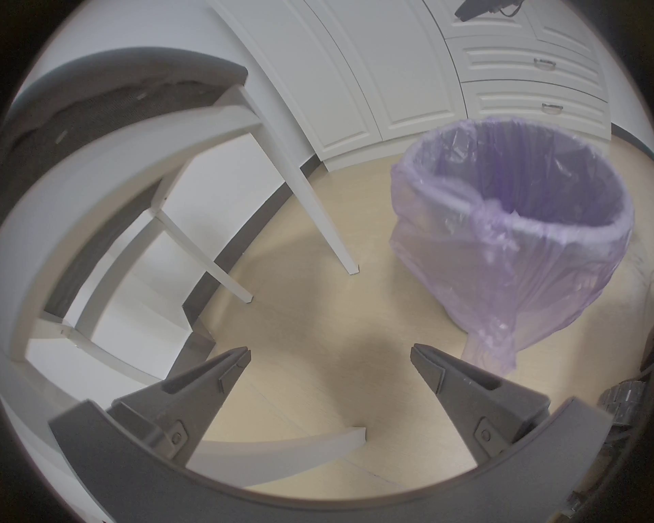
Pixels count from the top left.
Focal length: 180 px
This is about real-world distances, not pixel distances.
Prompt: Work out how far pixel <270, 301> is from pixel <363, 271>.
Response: 29 centimetres.

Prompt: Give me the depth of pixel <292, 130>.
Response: 103 centimetres.

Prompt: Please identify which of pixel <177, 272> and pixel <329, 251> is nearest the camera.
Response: Pixel <329, 251>.

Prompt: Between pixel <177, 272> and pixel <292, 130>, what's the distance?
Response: 111 centimetres.

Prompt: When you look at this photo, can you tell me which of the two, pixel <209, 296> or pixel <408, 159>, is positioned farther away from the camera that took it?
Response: Pixel <209, 296>.

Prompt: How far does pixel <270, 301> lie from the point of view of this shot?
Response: 50 centimetres.

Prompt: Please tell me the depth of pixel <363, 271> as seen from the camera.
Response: 41 centimetres.

